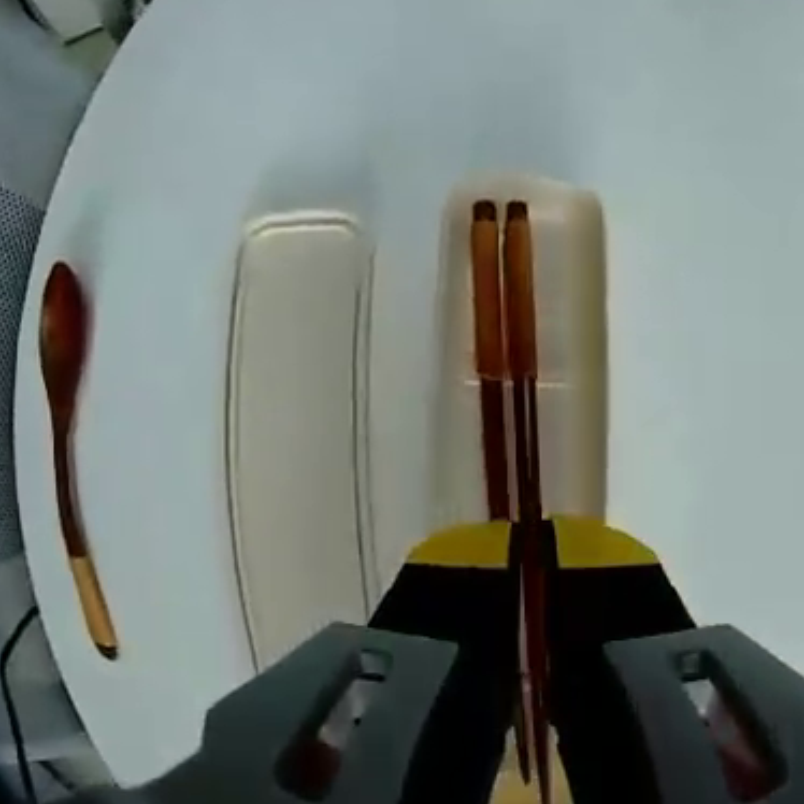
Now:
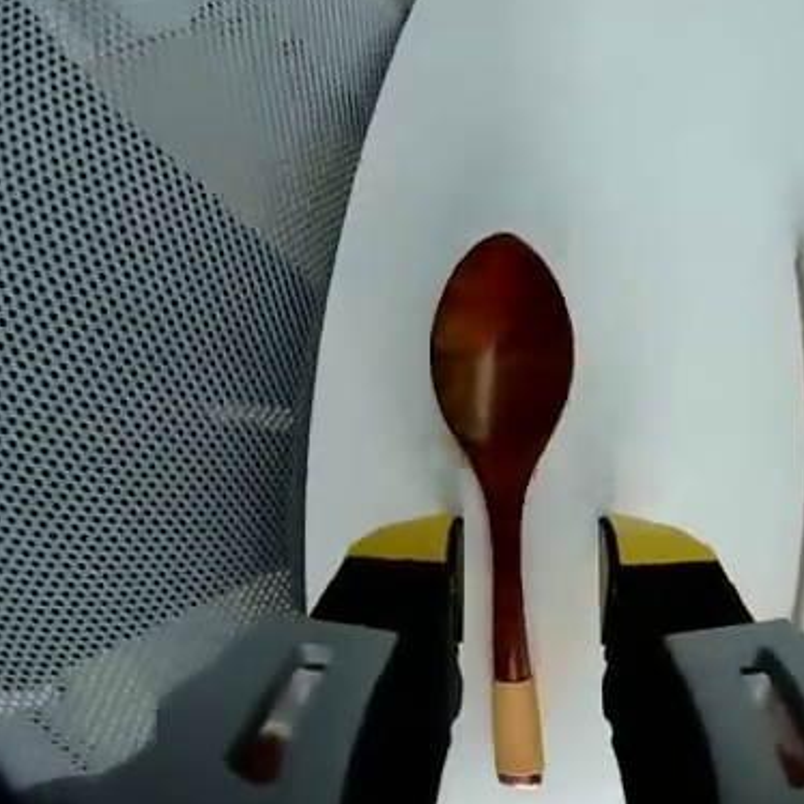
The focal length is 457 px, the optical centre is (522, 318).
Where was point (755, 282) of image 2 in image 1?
[197, 279]
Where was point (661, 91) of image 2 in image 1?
[194, 118]
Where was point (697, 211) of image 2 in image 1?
[174, 224]
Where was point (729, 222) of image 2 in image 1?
[193, 228]
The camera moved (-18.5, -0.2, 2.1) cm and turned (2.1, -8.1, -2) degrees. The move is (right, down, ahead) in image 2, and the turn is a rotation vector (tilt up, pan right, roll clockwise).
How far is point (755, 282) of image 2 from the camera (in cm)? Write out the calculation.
Same point in image 1: (197, 279)
Lens distortion: too large to triangulate
Depth: about 14.1 cm
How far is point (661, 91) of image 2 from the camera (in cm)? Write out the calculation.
Same point in image 1: (194, 118)
Lens distortion: too large to triangulate
Depth: about 16.3 cm
